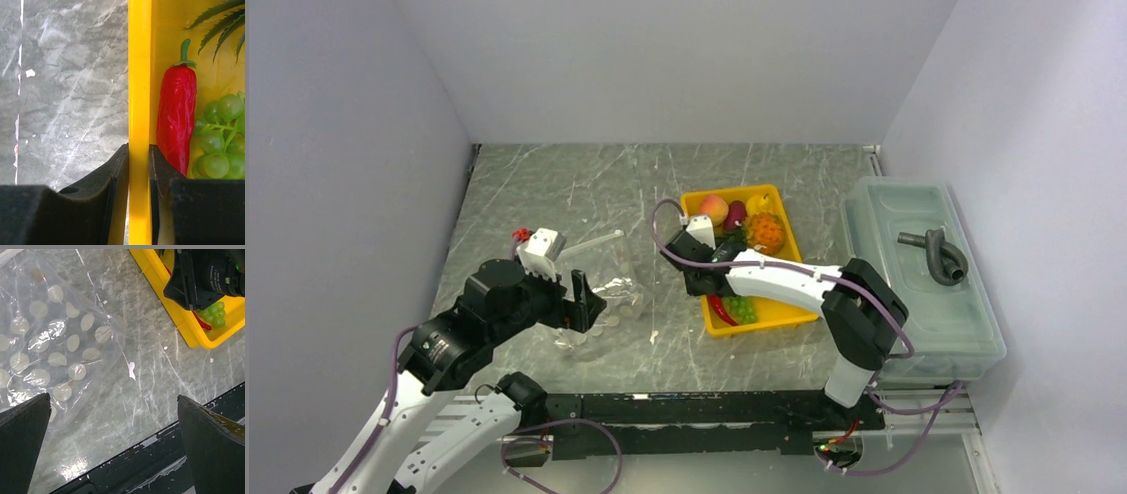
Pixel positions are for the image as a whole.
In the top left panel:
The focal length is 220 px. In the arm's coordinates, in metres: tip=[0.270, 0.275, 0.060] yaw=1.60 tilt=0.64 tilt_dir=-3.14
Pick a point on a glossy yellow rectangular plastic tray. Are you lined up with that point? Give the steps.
Glossy yellow rectangular plastic tray: pixel (139, 76)
Going straight down, the gripper lands at: (140, 149)
Gap right in the image ≈ -0.001 m
Gap up in the image ≈ 0.049 m
Image right, in the arm's axes = (cos(yaw), sin(yaw)) = (cos(1.60), sin(1.60)) = (-0.029, 1.000)
Image up, in the arm's axes = (-sin(yaw), cos(yaw)) = (-1.000, -0.029)
Move = gap right · image right + gap up · image up = -0.001 · (-0.029, 1.000) + 0.049 · (-1.000, -0.029) = (-0.049, -0.002) m
New position = tip + move = (0.270, 0.275) + (-0.049, -0.002) = (0.221, 0.273) m
Distance to move = √((-0.049)² + (-0.002)²) = 0.049 m
Lined up (within 0.02 m)? 0.049 ≥ 0.02, so no
